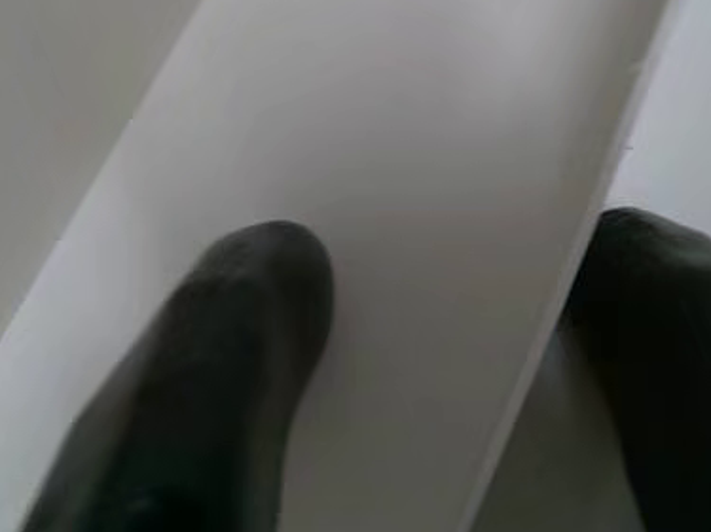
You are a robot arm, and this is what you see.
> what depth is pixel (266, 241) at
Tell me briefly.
8.6 centimeters, roughly.
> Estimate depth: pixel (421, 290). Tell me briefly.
Estimated at 10.5 centimeters.
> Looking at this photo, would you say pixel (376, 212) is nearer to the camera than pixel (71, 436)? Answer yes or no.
No
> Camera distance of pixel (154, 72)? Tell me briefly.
Approximately 13.4 centimeters.
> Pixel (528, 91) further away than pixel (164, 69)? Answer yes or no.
No
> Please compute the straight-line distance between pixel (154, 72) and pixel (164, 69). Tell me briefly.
Around 0.2 centimeters, point to point.
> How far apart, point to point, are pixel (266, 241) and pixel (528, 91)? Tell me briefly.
Somewhere around 4.8 centimeters.
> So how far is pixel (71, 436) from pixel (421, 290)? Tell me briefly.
It's about 5.1 centimeters.
